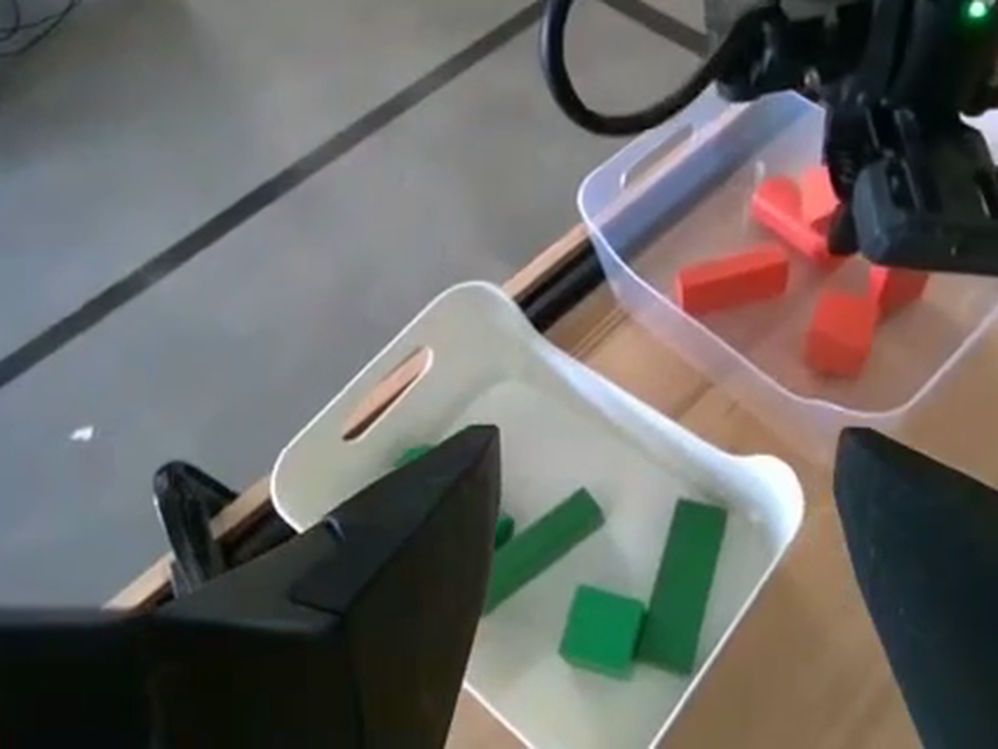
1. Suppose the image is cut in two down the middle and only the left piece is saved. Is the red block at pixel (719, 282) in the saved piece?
no
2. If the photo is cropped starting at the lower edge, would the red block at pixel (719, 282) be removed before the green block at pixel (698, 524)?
no
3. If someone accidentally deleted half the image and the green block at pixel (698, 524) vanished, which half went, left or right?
right
